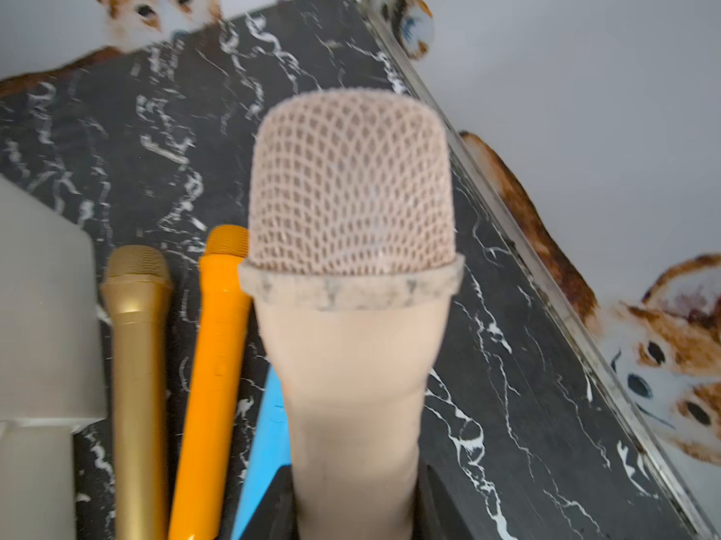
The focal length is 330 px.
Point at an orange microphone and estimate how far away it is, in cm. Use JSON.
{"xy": [207, 403], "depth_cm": 23.3}
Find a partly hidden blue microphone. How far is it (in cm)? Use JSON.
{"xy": [266, 444], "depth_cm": 22.5}
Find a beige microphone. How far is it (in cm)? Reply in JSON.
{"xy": [350, 327], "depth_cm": 5.7}
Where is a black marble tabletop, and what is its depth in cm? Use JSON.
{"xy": [485, 403], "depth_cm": 26.1}
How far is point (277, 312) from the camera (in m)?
0.060
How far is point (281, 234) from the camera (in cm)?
6.1
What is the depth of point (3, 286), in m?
0.214
